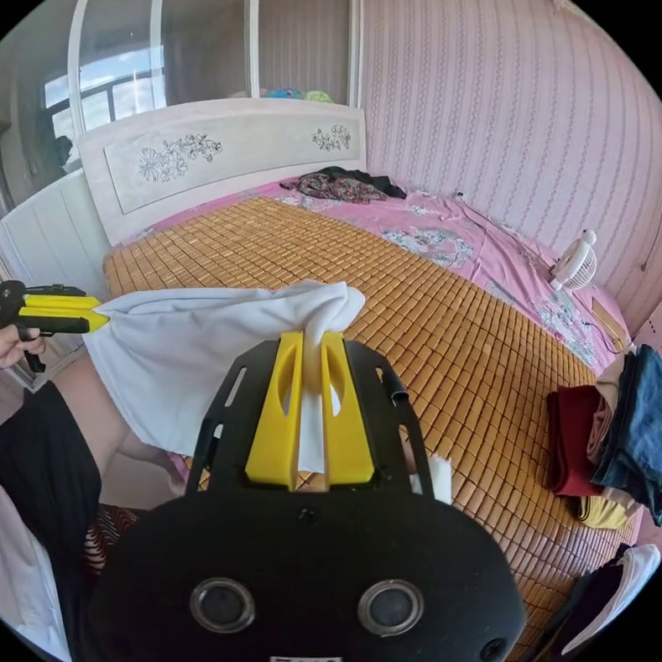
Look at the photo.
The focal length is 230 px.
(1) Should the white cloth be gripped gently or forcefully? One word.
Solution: Gently
(2) Give an estimate of the distance between point x=151, y=174 and the pink sheet located at x=485, y=248. A rough figure will do.
Solution: about 1727 mm
(3) quick q: the pink sheet located at x=485, y=248 farther from cam than point x=386, y=325?
Solution: yes
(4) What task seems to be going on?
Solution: Folding laundry on a bed
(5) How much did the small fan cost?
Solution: The photo doesn't show what the fan cost.
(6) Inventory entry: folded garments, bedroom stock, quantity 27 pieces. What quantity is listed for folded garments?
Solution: 27 pieces
